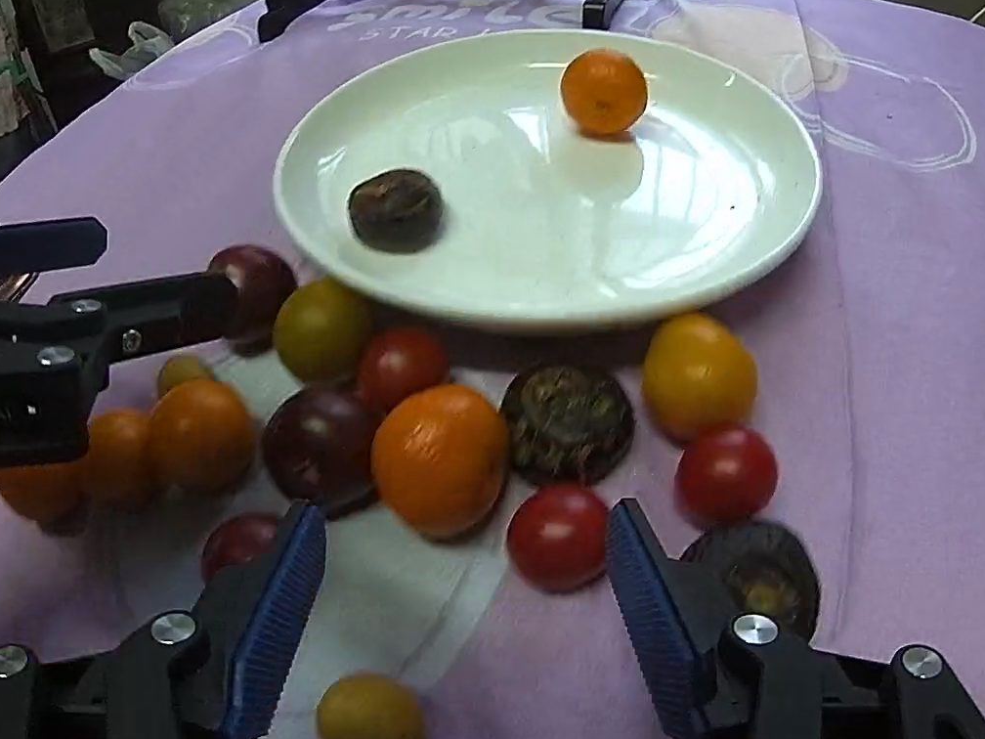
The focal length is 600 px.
In pixel coordinates, is x of the orange located at <601, 91> minus x of the dark brown wrinkled fruit located at <395, 207> negative or positive?
Positive.
Suppose the wrist-camera picture is spun 180 degrees. Of the dark brown wrinkled fruit located at <395, 207> or the orange located at <601, 91>, which ends up closer to the image's bottom?
The orange.
With y measured upward from the image's bottom edge, is the y of the orange located at <601, 91> less than the y of the dark brown wrinkled fruit located at <395, 207>?
No.
Scanning the photo from the right edge inward, does the dark brown wrinkled fruit located at <395, 207> show up later than the orange located at <601, 91>?
Yes.
